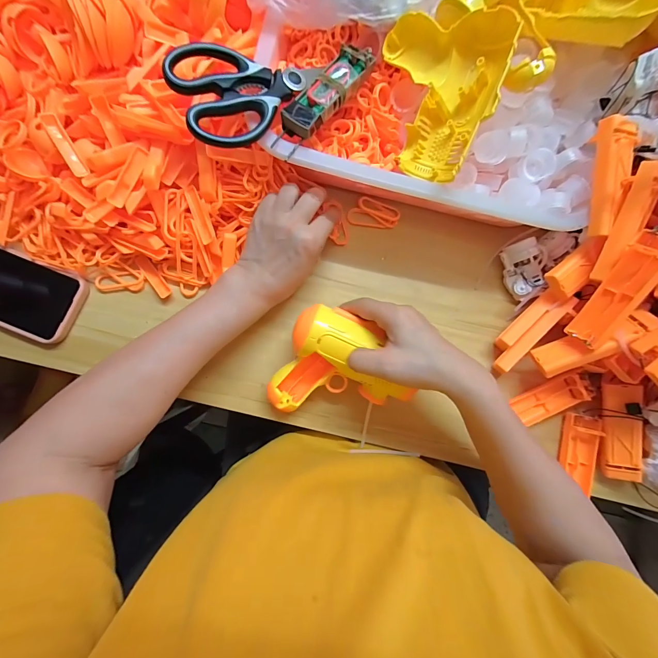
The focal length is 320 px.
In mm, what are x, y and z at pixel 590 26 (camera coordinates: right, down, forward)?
(222, -257, 272)

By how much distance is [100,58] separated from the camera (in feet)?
0.983

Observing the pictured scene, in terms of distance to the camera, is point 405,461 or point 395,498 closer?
point 395,498

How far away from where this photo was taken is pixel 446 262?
0.394 m

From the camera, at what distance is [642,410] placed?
1.097 ft

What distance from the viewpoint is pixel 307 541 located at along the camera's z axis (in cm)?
21.1

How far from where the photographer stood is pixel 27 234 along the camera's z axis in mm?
345

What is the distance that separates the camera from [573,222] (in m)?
0.314

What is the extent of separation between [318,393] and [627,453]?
0.344 meters

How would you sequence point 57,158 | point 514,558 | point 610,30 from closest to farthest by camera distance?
point 514,558 < point 610,30 < point 57,158

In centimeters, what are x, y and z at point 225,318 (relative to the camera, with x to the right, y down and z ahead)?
(-10.1, -1.0, 31.2)

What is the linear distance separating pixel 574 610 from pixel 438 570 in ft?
0.348

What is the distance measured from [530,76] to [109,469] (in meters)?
0.489

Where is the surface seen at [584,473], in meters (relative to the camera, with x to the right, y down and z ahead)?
(0.291, 0.164, 0.365)

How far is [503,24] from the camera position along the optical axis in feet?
0.868

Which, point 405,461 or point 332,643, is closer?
point 332,643

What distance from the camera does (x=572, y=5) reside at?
29.7 centimetres

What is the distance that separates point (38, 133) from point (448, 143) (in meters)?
0.397

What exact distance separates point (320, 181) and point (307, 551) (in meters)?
0.357

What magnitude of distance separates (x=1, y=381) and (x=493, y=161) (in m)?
0.936

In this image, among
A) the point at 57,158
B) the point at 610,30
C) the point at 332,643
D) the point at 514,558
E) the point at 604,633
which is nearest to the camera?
the point at 332,643

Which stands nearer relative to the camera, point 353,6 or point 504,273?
point 353,6

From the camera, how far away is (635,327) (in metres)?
0.310
